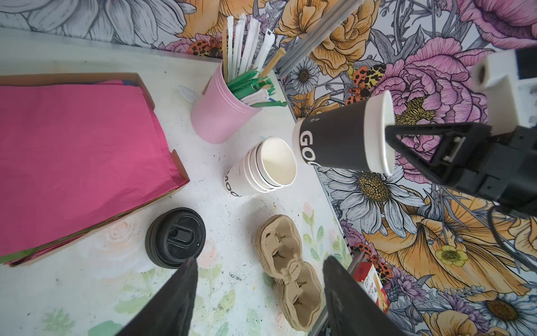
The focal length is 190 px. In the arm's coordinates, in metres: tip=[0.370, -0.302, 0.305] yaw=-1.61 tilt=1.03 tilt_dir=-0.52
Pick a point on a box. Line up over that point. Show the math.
Box: at (92, 78)
Spot straight below the gripper: (158, 254)
Gap right in the picture ≈ -0.142 m
Gap up in the picture ≈ 0.242 m
Picture right, in the arm's axes = (cos(yaw), sin(yaw)) = (cos(-1.61), sin(-1.61)) = (-0.039, -0.999)
Picture up, in the arm's axes = (-sin(yaw), cos(yaw)) = (0.999, -0.039)
Move = gap right × picture right + gap up × picture up = -0.142 × (-0.039, -0.999) + 0.242 × (0.999, -0.039) = (0.247, 0.132) m
Target = tip + move = (0.370, -0.302) + (0.247, 0.132) = (0.617, -0.170) m
Distance to move = √(0.247² + 0.132²) = 0.280 m
Lined up before moving (within 0.02 m)? 0.280 ≥ 0.02, so no
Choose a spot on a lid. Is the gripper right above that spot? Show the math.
Lid: at (176, 232)
Spot straight below the gripper: (158, 254)
Gap right in the picture ≈ 0.019 m
Gap up in the picture ≈ 0.030 m
Picture right, in the arm's axes = (cos(yaw), sin(yaw)) = (cos(-1.61), sin(-1.61)) = (-0.039, -0.999)
Picture up, in the arm's axes = (-sin(yaw), cos(yaw)) = (0.999, -0.039)
Move = gap right × picture right + gap up × picture up = 0.019 × (-0.039, -0.999) + 0.030 × (0.999, -0.039) = (0.029, -0.020) m
Target = tip + move = (0.370, -0.302) + (0.029, -0.020) = (0.399, -0.322) m
Distance to move = √(0.029² + (-0.020)²) = 0.035 m
Lined up (within 0.02 m)? 0.035 ≥ 0.02, so no
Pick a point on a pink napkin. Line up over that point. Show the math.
Pink napkin: at (86, 162)
Spot straight below the gripper: (158, 254)
Gap right in the picture ≈ -0.114 m
Gap up in the picture ≈ 0.114 m
Picture right, in the arm's axes = (cos(yaw), sin(yaw)) = (cos(-1.61), sin(-1.61)) = (-0.039, -0.999)
Picture up, in the arm's axes = (-sin(yaw), cos(yaw)) = (0.999, -0.039)
Move = gap right × picture right + gap up × picture up = -0.114 × (-0.039, -0.999) + 0.114 × (0.999, -0.039) = (0.118, 0.109) m
Target = tip + move = (0.370, -0.302) + (0.118, 0.109) = (0.488, -0.193) m
Distance to move = √(0.118² + 0.109²) = 0.161 m
Lined up before moving (within 0.02 m)? 0.161 ≥ 0.02, so no
